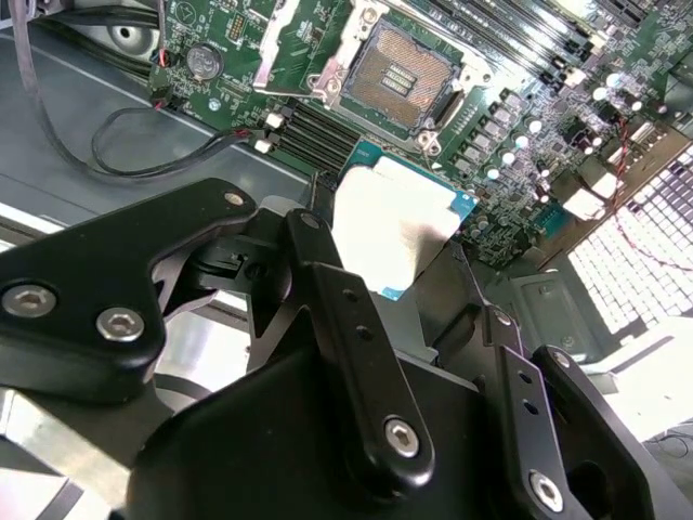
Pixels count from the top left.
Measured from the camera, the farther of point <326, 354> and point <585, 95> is point <585, 95>.
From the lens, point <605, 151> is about 0.288 meters away.
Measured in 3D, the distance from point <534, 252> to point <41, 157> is 0.316 meters.
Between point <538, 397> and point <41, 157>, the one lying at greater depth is point <41, 157>.
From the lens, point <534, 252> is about 0.322 meters away.
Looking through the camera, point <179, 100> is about 0.286 meters away.
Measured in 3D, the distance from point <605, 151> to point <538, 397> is 0.261 meters.
